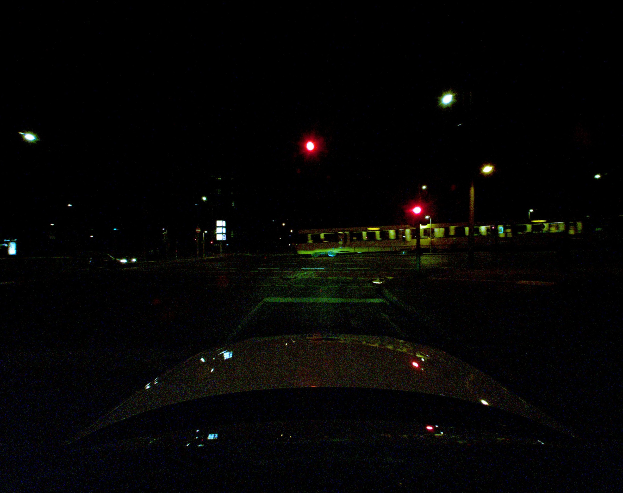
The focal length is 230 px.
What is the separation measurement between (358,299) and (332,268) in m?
8.62

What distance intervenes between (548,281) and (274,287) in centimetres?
923

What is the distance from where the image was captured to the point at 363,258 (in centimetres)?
2367

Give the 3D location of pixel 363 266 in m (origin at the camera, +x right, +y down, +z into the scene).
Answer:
(3.28, 1.48, 16.15)

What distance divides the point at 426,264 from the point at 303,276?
10049 millimetres

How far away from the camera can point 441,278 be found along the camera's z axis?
9886 mm

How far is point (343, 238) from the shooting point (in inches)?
1111

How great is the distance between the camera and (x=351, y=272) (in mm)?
12923

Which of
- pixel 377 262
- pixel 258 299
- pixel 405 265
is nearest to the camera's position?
pixel 258 299

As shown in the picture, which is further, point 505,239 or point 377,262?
point 505,239

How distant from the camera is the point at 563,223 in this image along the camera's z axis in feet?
85.0

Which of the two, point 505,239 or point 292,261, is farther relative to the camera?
point 505,239

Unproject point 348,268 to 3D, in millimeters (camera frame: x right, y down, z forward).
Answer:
(2123, 1511, 15342)

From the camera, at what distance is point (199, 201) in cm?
6187

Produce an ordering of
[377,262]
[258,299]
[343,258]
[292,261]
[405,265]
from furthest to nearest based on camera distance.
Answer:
[343,258] > [292,261] > [377,262] > [405,265] > [258,299]

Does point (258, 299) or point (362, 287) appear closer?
point (258, 299)

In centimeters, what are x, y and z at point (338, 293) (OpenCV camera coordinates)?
(73, 152, 746)

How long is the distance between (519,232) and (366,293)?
3066 centimetres

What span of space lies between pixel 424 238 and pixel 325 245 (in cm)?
1154

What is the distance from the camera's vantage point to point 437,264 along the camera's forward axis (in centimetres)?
1651

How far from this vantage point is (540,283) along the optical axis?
24.7 ft

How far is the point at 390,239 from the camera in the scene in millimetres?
28106

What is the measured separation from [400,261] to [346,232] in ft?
32.4
